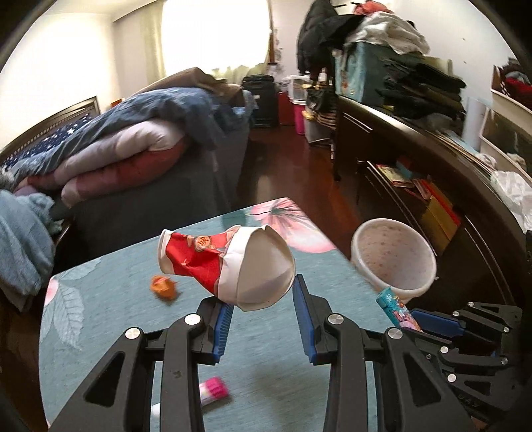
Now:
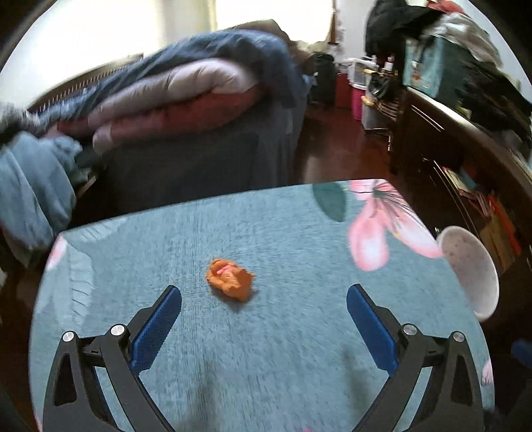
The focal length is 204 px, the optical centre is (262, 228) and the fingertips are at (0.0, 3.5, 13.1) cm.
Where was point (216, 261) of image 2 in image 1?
[155, 277]
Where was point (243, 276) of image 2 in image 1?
[169, 283]
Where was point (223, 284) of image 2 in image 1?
[158, 290]
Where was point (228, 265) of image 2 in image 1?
[162, 278]
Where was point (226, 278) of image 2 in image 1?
[160, 286]
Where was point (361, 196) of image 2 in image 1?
[259, 217]
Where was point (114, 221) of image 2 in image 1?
[91, 262]
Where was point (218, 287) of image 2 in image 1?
[156, 292]
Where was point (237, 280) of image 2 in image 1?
[166, 286]
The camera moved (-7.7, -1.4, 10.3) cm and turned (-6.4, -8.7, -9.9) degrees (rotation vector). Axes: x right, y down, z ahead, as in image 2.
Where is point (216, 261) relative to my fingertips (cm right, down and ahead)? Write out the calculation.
Same point in image 1: (155, 277)
Lens distortion: too large to triangulate
Depth ≈ 17.0 cm
Right of the camera ≈ -3.9 cm
Down from the camera ≈ 2.9 cm
Offset = (right, down, depth) - fingertips = (-3.9, 2.9, 17.0) - (0.0, 3.5, 13.1) = (-3.9, -0.6, 3.9) cm
Is that point where the fingertips would close? no
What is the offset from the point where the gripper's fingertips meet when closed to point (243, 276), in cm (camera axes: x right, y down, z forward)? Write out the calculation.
Same point in image 1: (169, 283)
Lens distortion: too large to triangulate
Depth ≈ 16.2 cm
Right of the camera = (x - centre x) × depth / focal length = (243 - 262) × 16.2 / 204 = -1.5 cm
Down from the camera = (y - centre y) × depth / focal length = (276 - 228) × 16.2 / 204 = 3.8 cm
Offset = (right, down, depth) - fingertips = (-1.5, 3.8, 16.2) - (0.0, 3.5, 13.1) = (-1.5, 0.3, 3.1) cm
Is that point where the fingertips would close? no
